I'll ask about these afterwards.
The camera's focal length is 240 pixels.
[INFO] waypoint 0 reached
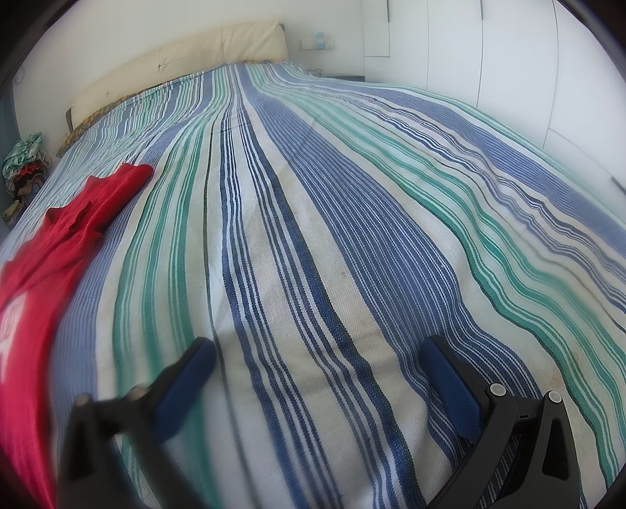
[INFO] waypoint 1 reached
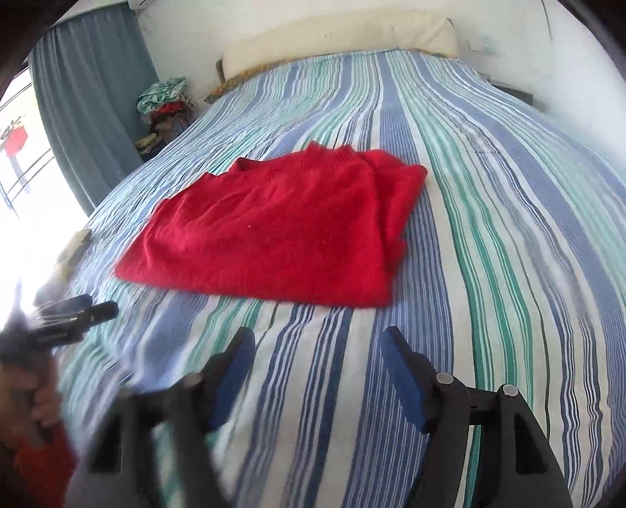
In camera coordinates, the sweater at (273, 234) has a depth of 8 inches.
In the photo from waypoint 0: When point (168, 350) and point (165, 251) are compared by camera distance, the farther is point (165, 251).
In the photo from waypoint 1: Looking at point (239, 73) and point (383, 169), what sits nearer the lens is point (383, 169).
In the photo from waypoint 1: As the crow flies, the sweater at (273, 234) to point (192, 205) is 6 inches.
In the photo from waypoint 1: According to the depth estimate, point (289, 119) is 20 inches from the camera.
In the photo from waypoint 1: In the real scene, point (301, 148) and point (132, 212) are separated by 15 inches, point to point.
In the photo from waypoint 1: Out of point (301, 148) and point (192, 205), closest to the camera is point (192, 205).
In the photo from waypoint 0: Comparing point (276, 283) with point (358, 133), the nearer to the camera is point (276, 283).
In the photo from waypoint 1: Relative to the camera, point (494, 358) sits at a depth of 4 inches.
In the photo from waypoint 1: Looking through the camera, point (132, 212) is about 16 inches away.
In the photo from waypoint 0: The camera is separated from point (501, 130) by 8 inches.
